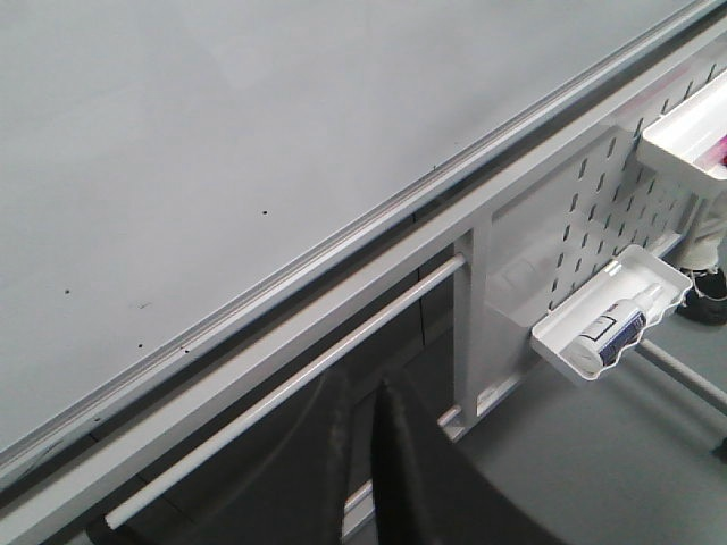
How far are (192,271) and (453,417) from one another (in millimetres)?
461

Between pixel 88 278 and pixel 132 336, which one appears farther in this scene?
pixel 132 336

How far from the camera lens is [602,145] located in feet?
1.615

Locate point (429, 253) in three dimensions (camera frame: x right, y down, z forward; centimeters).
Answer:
(4.5, 0.3, 37.9)

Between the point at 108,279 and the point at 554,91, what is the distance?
294mm

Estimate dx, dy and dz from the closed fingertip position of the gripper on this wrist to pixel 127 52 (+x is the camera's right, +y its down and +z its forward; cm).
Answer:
(-7.8, -9.8, 7.1)

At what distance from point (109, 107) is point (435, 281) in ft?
0.906

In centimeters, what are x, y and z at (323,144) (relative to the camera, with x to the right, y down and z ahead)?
(-2.0, -5.0, 26.7)

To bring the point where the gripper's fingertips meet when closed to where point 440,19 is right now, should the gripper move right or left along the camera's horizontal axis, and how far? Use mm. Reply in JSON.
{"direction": "right", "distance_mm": 37}

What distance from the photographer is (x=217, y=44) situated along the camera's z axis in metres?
0.206

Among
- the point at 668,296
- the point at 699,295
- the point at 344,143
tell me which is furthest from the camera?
the point at 699,295

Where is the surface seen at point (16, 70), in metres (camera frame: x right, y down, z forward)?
(-0.104, -0.054, 0.169)

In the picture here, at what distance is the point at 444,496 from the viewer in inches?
2.77

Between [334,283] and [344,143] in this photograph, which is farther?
[334,283]

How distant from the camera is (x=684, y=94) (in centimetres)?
55.3

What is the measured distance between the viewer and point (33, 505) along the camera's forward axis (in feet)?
0.937

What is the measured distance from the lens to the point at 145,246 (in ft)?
0.772

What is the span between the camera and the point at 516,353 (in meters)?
0.668

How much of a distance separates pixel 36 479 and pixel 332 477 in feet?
0.902

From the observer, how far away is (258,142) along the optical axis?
9.52 inches

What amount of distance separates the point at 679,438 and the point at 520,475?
0.980ft

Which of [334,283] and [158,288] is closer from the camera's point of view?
[158,288]

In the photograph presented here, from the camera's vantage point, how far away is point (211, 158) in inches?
9.10

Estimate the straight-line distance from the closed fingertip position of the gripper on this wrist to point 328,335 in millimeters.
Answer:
259

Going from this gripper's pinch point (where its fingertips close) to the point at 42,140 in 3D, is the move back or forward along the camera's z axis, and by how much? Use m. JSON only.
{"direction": "forward", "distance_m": 0.069}

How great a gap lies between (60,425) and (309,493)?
0.784 ft

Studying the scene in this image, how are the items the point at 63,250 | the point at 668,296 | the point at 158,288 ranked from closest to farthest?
the point at 63,250 < the point at 158,288 < the point at 668,296
